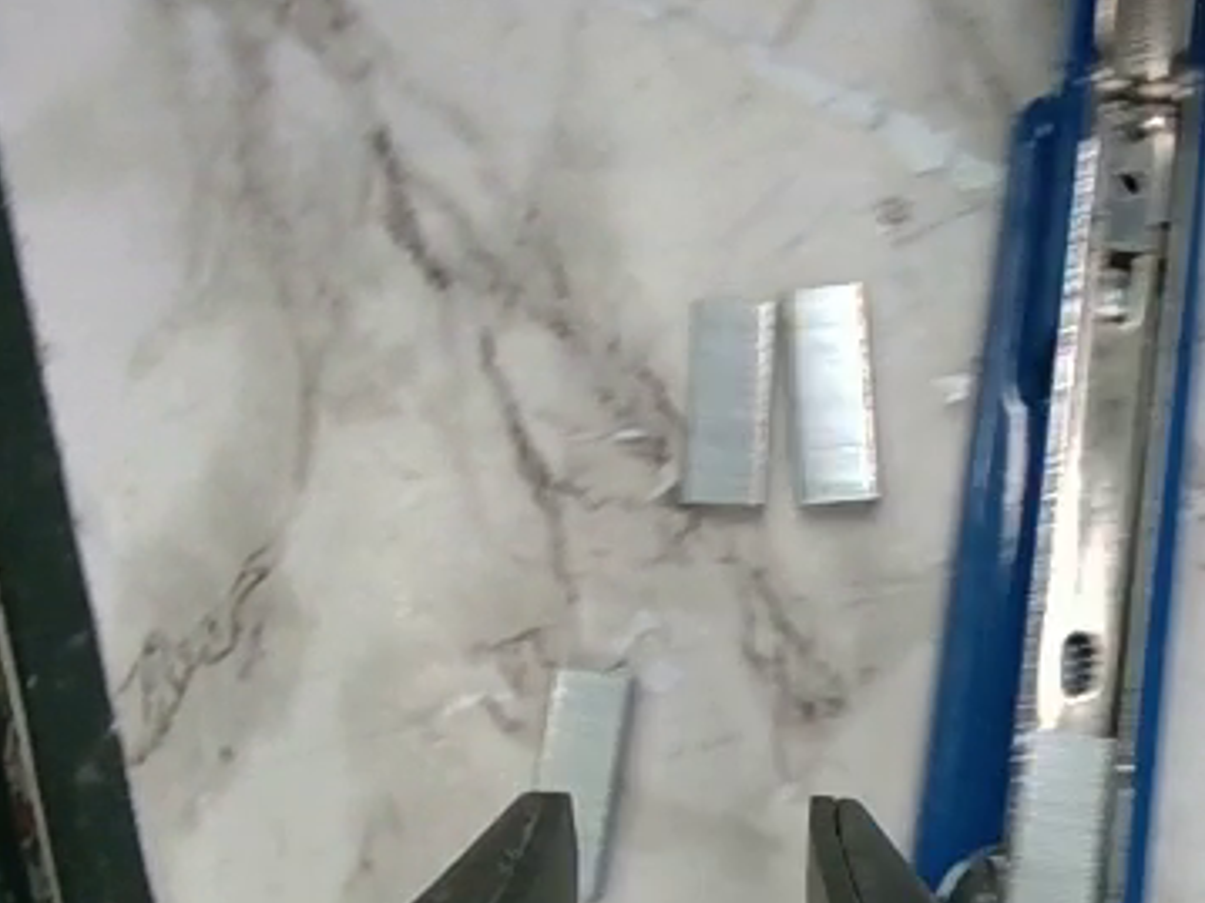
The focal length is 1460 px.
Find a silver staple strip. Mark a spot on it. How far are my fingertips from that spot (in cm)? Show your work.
Where the fingertips would meet: at (698, 828), depth ~ 14.9 cm
Silver staple strip: at (726, 397), depth ~ 23.3 cm
Ahead = object depth - fingertip depth = 23.3 - 14.9 = 8.4 cm
Right of the fingertips ~ 0.1 cm
Down from the fingertips ~ -5.8 cm
Straight-line distance = sqrt(ahead**2 + right**2 + down**2) = sqrt(8.4**2 + 0.1**2 + (-5.8)**2) = 10.2 cm
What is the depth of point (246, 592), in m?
0.242
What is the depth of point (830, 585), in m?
0.236
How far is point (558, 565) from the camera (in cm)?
23.9
